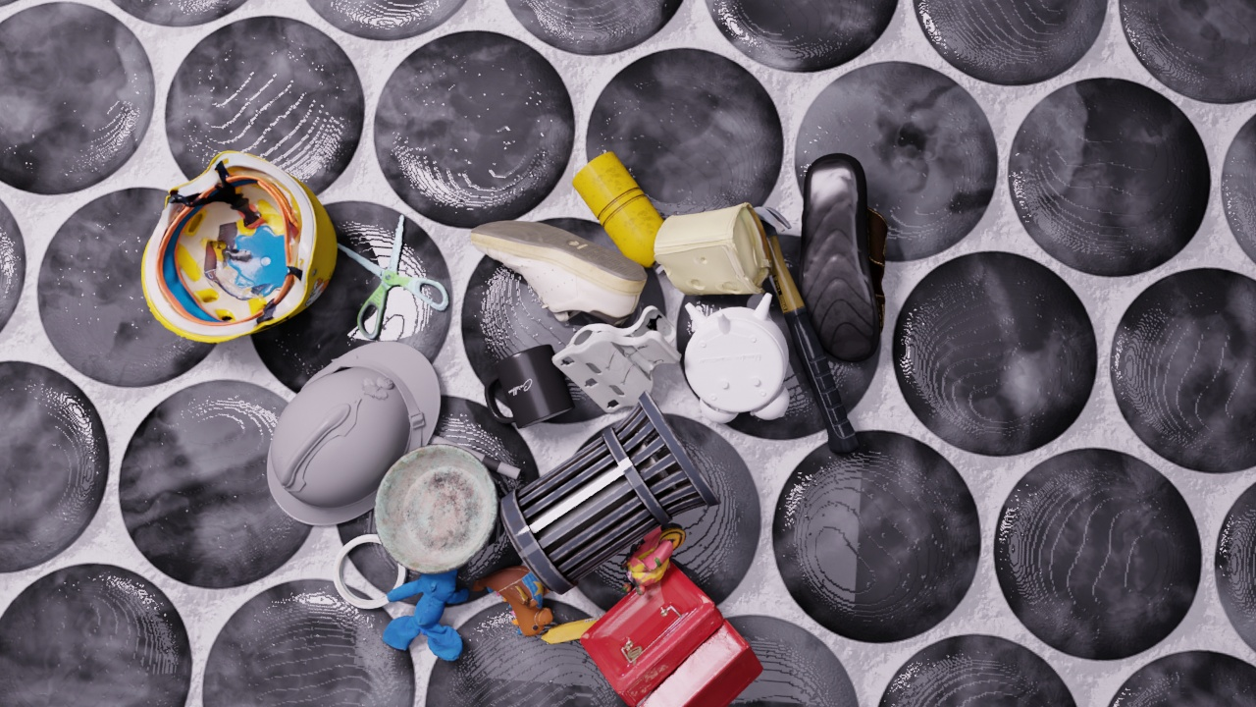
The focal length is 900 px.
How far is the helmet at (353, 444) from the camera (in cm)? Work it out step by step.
Edges: (419, 352), (282, 511)
True size ≈ 26.0 cm
Size in the image = √((419 - 282)² + (511 - 352)²) = 210 px
Depth = focal length × true size / size in the image = 900 × 26.0 / 210 = 111.4 cm
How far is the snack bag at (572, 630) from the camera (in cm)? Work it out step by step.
Edges: (540, 636), (594, 624)
True size ≈ 6.9 cm
Size in the image = √((594 - 540)² + (636 - 624)²) = 55 px
Depth = focal length × true size / size in the image = 900 × 6.9 / 55 = 112.9 cm
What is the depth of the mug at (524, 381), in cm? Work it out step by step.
Edges: (487, 405), (564, 376)
True size ≈ 10.6 cm
Size in the image = √((564 - 487)² + (405 - 376)²) = 82 px
Depth = focal length × true size / size in the image = 900 × 10.6 / 82 = 116.3 cm
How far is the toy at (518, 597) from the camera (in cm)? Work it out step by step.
Edges: (492, 574), (550, 626)
True size ≈ 9.9 cm
Size in the image = √((550 - 492)² + (626 - 574)²) = 78 px
Depth = focal length × true size / size in the image = 900 × 9.9 / 78 = 114.2 cm
